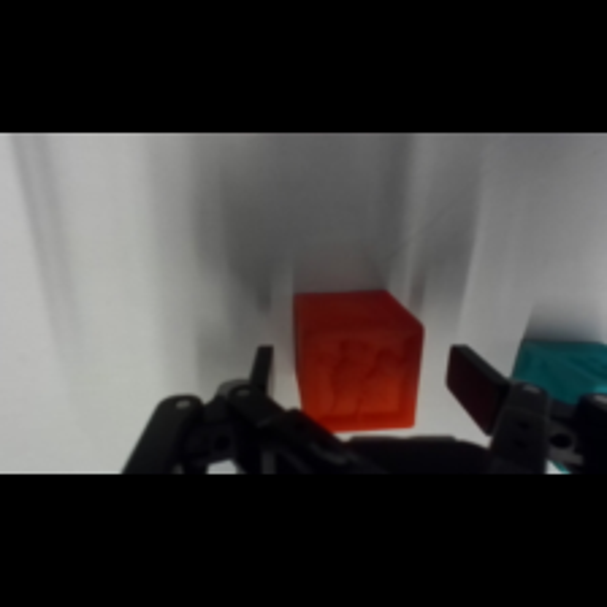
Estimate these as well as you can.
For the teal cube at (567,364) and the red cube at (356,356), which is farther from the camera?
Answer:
the teal cube
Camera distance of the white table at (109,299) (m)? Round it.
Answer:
approx. 0.18 metres
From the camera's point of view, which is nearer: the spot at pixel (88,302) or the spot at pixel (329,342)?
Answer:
the spot at pixel (329,342)
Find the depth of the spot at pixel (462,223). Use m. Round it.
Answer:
approx. 0.18 metres
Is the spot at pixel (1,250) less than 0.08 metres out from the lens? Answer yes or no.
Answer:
no
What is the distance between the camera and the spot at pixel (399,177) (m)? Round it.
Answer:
approx. 0.17 metres
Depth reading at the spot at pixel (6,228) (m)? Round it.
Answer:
approx. 0.17 metres
